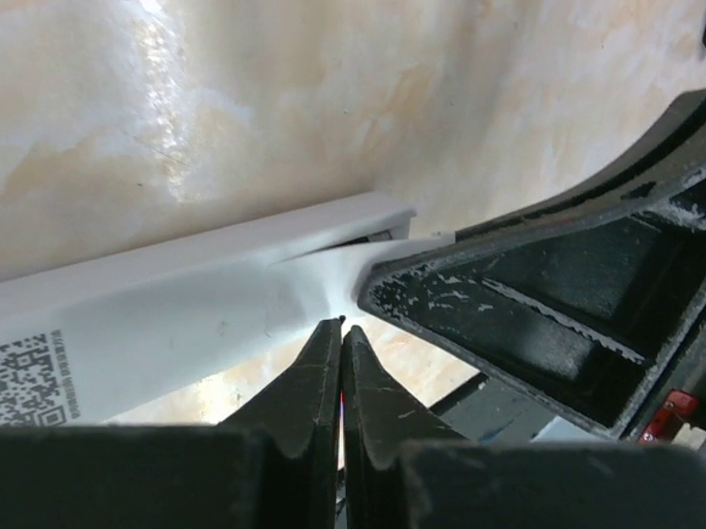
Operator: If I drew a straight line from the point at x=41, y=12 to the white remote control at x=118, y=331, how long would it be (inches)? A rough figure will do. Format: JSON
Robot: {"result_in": 3}
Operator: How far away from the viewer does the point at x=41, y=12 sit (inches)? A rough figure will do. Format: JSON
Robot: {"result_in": 4}
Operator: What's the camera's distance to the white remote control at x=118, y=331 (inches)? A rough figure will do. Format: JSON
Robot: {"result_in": 5}
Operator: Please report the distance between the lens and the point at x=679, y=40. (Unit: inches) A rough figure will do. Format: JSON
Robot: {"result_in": 12}
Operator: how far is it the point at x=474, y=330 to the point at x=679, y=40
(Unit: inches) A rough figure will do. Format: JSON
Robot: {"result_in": 11}
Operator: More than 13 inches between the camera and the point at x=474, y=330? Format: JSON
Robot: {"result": false}
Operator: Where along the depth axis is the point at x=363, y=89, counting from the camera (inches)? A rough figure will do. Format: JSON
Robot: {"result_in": 7}
